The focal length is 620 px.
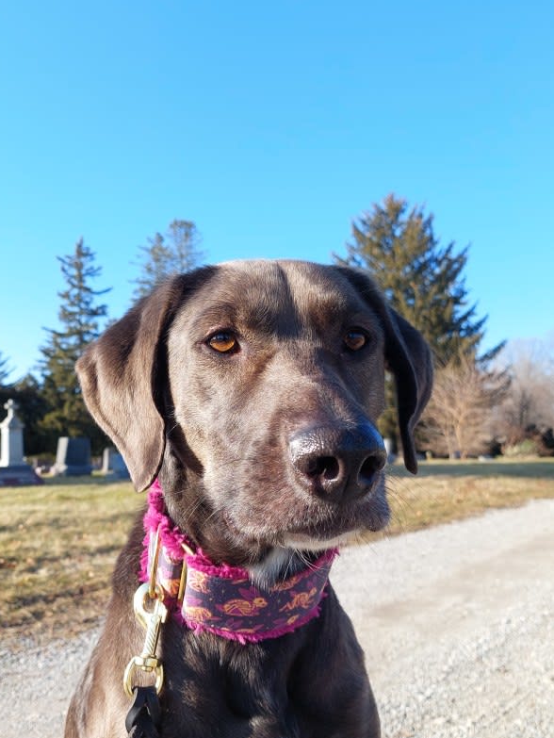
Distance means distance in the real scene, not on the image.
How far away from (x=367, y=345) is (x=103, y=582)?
15.3 feet

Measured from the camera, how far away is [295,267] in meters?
2.55

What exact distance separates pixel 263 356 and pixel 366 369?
42 cm

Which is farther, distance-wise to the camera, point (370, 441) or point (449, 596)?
point (449, 596)

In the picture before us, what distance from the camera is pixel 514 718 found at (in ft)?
11.6

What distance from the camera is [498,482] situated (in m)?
18.0

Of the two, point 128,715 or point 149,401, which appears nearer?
point 128,715

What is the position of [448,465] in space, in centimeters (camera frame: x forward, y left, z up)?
(2572, -709, -399)

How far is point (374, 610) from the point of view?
5490mm

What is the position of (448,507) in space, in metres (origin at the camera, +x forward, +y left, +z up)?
(12.61, -3.49, -2.82)

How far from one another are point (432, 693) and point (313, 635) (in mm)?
2347

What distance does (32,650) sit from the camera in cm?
431

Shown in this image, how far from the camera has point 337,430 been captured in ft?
5.35

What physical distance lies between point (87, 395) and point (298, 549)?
1025 millimetres

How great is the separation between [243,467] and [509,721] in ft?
9.13

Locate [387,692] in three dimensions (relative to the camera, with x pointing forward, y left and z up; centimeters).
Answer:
(386, -70, -205)

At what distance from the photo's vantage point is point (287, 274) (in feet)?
8.15

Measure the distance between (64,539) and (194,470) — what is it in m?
6.53

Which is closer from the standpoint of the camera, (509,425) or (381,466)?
(381,466)

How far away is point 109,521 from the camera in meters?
9.33

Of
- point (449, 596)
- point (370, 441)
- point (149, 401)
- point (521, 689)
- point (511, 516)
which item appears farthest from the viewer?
point (511, 516)

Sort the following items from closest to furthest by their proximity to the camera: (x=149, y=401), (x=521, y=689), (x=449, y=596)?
(x=149, y=401)
(x=521, y=689)
(x=449, y=596)

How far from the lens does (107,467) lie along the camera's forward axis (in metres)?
27.9
